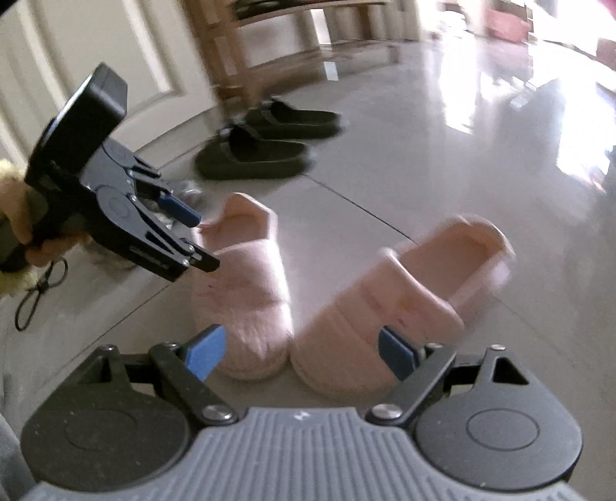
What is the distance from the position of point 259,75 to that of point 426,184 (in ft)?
2.01

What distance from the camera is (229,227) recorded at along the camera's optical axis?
32.2cm

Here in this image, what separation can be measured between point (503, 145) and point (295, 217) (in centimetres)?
40.3

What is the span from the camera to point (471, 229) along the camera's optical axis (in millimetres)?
224

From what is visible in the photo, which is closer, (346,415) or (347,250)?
(346,415)

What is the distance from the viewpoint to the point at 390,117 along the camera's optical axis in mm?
523

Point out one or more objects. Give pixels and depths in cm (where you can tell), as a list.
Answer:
- black slippers [266,143]: 49.2 cm
- white door [96,46]

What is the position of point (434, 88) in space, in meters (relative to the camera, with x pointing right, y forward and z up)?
(0.358, 0.614, 0.465)

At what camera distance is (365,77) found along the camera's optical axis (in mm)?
752

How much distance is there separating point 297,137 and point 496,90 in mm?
610

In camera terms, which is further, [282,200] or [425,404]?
[282,200]

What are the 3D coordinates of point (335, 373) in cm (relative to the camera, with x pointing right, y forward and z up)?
(2.6, 21.4, -9.1)

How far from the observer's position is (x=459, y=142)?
41.9 cm

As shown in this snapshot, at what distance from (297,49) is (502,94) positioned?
2.645 feet

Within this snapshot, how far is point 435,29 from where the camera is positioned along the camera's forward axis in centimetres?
120.9

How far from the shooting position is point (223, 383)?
24.9 centimetres

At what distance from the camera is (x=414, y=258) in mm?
228

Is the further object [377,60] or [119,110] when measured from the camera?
[377,60]
